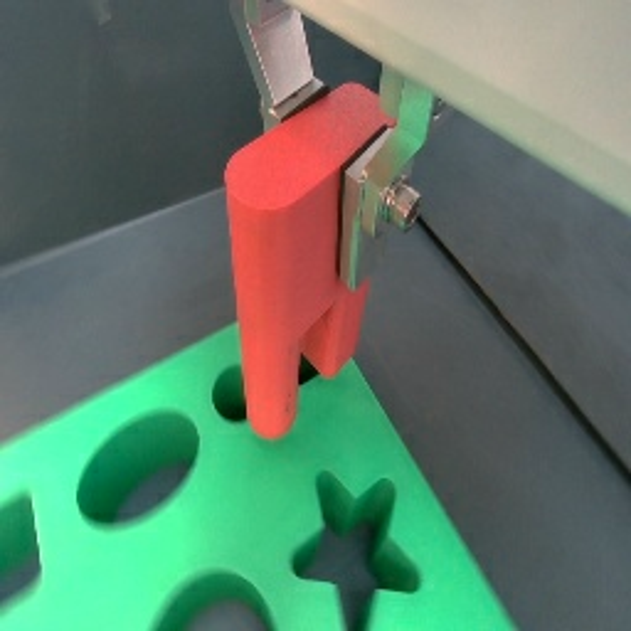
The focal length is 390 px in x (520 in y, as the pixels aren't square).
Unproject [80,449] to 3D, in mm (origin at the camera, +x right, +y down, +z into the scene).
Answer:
(-108, 48, 181)

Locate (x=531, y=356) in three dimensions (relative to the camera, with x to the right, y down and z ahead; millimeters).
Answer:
(170, 23, 291)

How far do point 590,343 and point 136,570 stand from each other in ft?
0.969

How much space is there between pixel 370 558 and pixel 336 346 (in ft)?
0.315

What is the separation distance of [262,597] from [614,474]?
242 mm

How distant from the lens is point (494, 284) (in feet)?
1.013

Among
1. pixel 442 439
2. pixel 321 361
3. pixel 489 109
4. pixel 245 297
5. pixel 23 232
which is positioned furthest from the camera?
pixel 23 232

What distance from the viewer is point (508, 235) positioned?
304mm

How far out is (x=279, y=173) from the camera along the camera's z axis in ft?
0.352

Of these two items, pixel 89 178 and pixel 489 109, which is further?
pixel 89 178

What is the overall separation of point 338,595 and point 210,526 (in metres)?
0.081

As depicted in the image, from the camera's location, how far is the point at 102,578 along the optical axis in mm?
156

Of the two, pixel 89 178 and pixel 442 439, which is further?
pixel 89 178

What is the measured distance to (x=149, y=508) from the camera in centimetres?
21.6

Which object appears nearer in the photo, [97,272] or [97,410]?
[97,410]

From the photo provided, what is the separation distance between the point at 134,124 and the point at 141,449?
195mm

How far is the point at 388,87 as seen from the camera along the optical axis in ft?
0.361

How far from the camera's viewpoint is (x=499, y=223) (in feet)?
1.016

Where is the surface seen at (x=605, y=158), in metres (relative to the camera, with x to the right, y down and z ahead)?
(0.047, -0.019, 0.061)

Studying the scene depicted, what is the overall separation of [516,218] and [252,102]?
0.232 m

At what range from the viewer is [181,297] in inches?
11.54

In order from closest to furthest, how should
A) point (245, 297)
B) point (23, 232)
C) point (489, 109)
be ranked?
point (489, 109) < point (245, 297) < point (23, 232)

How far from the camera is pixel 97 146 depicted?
0.954ft
